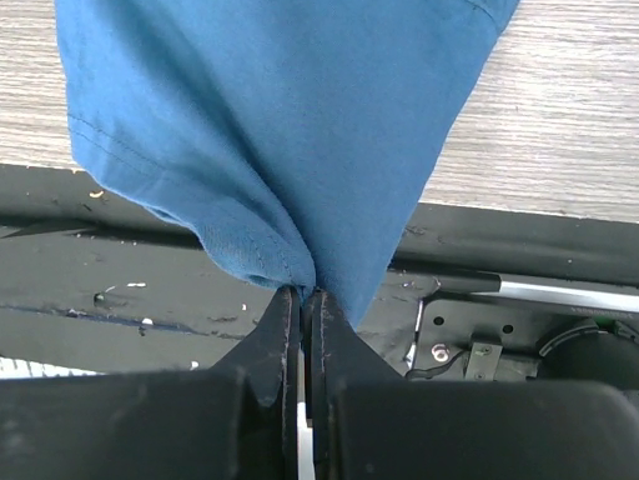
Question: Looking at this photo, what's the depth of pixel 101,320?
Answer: 0.328 metres

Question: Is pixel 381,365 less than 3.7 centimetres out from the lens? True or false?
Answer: False

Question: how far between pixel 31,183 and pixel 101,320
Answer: 0.099 metres

